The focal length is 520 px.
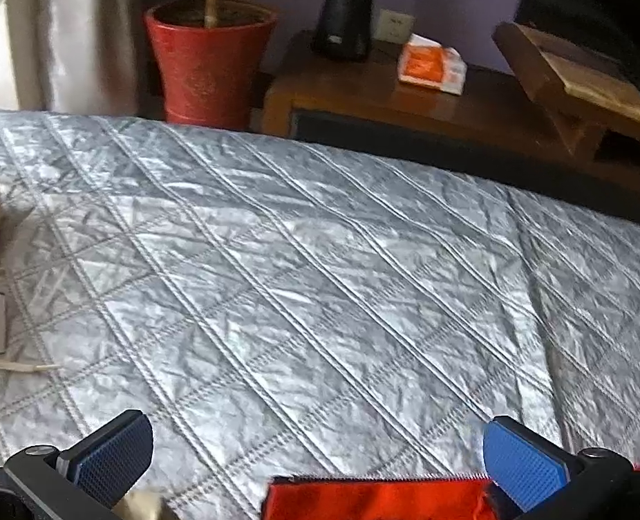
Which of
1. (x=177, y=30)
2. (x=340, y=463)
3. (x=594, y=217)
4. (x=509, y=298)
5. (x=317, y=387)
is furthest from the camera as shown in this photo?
(x=177, y=30)

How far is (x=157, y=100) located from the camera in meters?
1.085

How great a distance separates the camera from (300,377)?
31.2cm

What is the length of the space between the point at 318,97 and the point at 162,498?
0.810m

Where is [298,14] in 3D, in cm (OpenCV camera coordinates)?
(-5.5, -62.2, 120.7)

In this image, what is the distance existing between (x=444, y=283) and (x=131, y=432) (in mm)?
307

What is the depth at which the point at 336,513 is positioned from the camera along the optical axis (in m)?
0.240

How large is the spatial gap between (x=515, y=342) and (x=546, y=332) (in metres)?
0.033

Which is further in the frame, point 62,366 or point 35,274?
point 35,274

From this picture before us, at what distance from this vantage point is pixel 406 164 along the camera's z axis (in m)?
0.511

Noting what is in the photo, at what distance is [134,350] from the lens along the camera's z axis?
0.307 m

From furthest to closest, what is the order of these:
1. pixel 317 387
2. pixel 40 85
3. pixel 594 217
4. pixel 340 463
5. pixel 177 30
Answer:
1. pixel 40 85
2. pixel 177 30
3. pixel 594 217
4. pixel 317 387
5. pixel 340 463

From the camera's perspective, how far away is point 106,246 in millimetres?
370

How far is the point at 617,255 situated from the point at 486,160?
0.497 m

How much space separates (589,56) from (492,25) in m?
0.267

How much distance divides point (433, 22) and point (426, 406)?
1146 millimetres

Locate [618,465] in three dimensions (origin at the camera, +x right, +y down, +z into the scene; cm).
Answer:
(6.0, 4.0, 8.5)

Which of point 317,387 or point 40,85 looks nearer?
point 317,387

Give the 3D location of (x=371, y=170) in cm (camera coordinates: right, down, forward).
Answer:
(4.9, -8.6, 49.1)

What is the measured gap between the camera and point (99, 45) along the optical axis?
91.5 cm

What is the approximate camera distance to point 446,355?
1.117ft

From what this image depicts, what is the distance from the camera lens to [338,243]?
406mm

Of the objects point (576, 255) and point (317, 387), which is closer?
point (317, 387)
